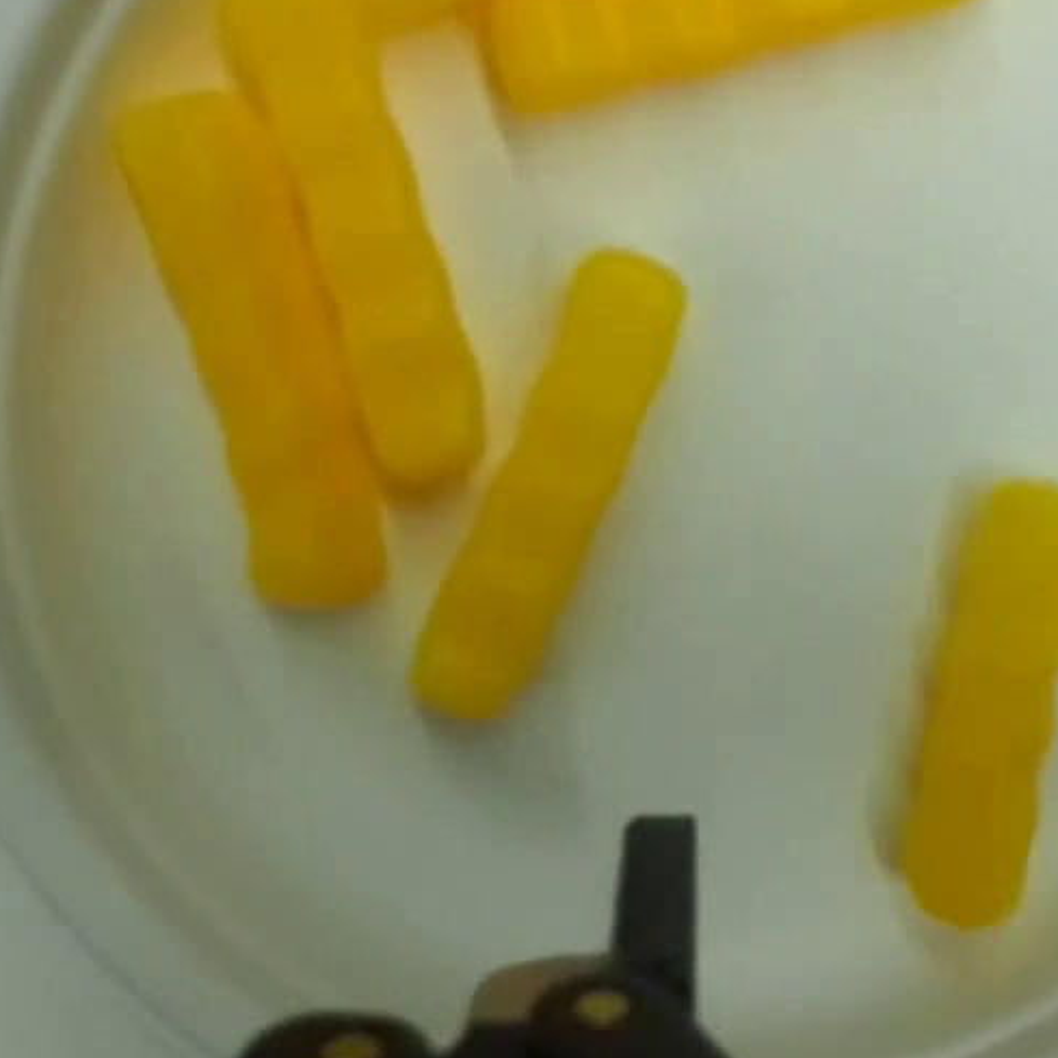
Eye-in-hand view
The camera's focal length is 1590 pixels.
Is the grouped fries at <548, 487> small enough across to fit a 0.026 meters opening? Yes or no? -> yes
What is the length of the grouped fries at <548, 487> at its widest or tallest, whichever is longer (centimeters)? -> 5.3 centimeters
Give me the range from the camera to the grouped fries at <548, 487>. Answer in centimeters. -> 16.8 centimeters
